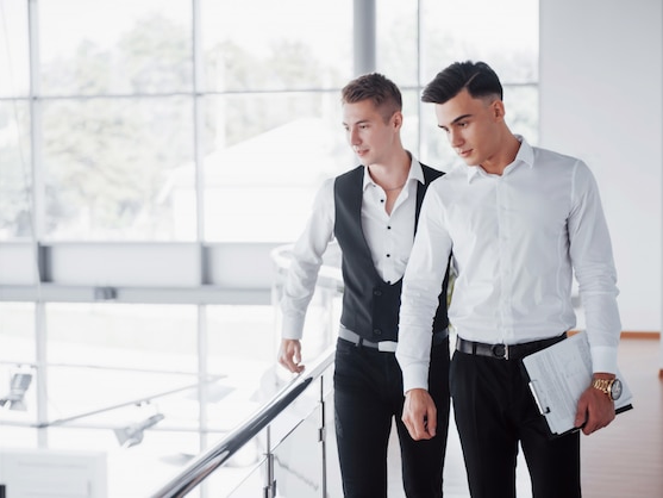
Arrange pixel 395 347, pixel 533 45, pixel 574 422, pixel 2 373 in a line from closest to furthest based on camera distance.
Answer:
pixel 574 422 < pixel 395 347 < pixel 2 373 < pixel 533 45

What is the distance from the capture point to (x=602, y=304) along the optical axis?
181 cm

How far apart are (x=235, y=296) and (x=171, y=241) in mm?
1086

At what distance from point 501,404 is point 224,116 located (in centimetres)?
927

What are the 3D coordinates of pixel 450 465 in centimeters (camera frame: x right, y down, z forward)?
(61, 111, 448)

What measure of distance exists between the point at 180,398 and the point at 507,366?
10.6m

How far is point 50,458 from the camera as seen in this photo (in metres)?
8.39

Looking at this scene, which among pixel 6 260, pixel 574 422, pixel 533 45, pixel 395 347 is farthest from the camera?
pixel 6 260

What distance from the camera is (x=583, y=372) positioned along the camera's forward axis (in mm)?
1815

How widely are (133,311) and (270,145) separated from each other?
2.95 metres

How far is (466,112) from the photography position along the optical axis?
1840mm

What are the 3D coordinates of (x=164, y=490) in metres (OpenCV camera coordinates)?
(-0.26, 0.38, 1.37)

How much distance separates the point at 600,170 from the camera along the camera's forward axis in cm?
911

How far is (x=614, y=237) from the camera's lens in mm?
9181

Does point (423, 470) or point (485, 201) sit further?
point (423, 470)

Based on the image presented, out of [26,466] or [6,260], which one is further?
[6,260]

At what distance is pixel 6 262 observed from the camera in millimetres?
11616

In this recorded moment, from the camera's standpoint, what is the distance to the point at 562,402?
1786 millimetres

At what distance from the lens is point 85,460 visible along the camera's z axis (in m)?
9.27

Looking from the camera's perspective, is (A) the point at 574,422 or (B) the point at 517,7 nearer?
(A) the point at 574,422

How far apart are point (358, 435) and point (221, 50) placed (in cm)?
902

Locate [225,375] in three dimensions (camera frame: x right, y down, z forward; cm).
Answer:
(-136, 162, 1123)

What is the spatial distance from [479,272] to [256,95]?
9.07m
